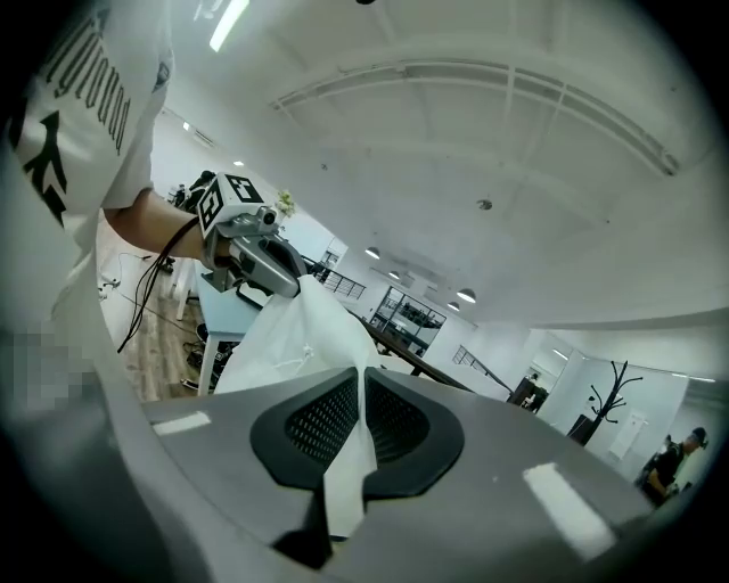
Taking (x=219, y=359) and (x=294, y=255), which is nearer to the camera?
(x=294, y=255)

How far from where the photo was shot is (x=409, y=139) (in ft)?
7.351

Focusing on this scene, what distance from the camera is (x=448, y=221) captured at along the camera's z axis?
3.586 meters

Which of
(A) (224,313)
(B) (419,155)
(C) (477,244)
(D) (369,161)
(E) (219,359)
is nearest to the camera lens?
(A) (224,313)

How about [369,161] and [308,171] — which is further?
[308,171]

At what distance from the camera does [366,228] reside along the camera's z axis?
19.127 ft

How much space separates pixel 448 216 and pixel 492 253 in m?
1.426

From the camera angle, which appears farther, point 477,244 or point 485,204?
point 477,244

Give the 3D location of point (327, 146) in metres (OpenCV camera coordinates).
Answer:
(-0.847, -3.170, 3.212)

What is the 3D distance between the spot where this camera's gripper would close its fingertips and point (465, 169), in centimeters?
324.2

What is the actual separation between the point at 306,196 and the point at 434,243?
14.381 ft

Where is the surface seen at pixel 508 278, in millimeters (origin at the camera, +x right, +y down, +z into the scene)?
(3841, -219, 3830)

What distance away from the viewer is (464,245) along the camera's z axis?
12.910 ft

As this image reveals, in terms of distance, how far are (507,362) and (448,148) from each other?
174.56 inches

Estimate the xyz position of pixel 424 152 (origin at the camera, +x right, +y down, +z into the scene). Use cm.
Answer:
(97.6, -222.1, 233.3)

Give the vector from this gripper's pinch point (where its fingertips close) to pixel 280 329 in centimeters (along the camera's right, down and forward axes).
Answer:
(-9.1, -0.3, 7.8)

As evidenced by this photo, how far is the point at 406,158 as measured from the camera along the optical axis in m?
2.681

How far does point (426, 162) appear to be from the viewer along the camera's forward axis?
2.514 meters

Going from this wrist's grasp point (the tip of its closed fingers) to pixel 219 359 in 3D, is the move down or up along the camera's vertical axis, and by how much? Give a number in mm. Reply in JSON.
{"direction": "down", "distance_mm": 608}

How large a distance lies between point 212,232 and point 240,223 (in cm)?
3.8

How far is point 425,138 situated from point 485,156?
935 mm

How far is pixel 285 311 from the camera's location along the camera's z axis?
0.638ft

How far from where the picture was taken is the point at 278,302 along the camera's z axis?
0.673ft

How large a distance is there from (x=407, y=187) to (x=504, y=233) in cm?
224.5

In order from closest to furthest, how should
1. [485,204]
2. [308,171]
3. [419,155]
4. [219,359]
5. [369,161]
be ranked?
[219,359], [485,204], [419,155], [369,161], [308,171]

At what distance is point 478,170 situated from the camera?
2.042 meters

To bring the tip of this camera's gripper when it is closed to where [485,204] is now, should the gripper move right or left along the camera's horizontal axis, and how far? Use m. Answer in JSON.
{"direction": "right", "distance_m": 1.498}
